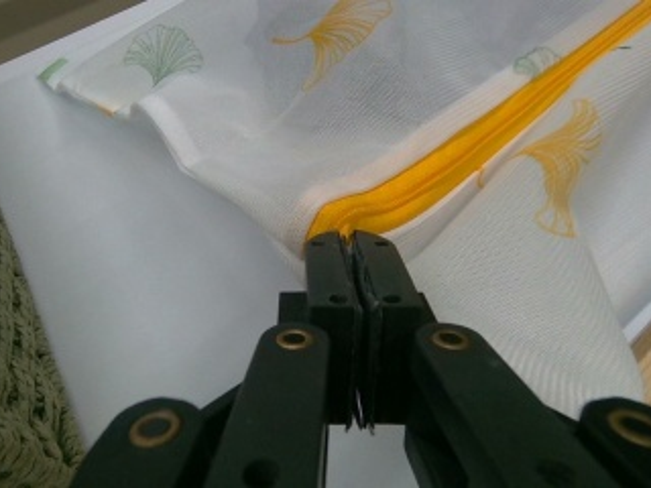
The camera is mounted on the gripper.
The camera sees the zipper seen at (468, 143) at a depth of 6 in.
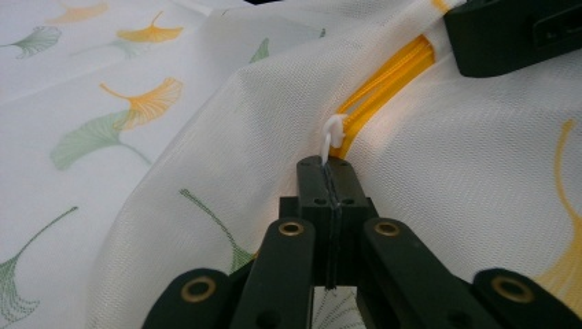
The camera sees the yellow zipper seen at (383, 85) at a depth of 4 in.
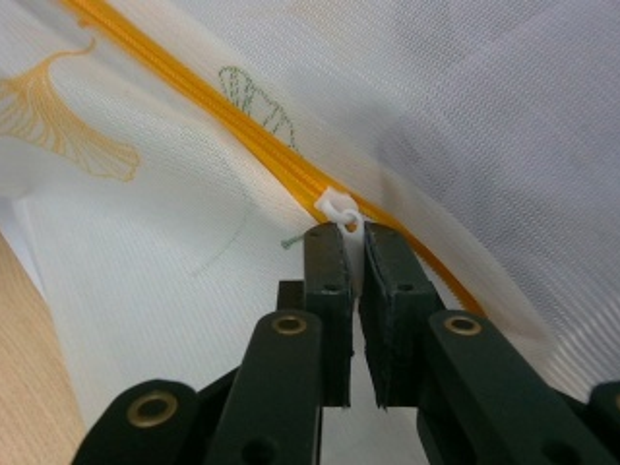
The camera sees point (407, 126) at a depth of 6 in.
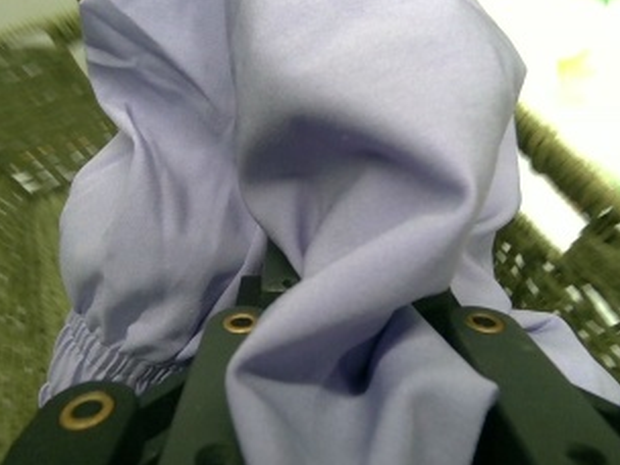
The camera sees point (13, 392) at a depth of 8 in.
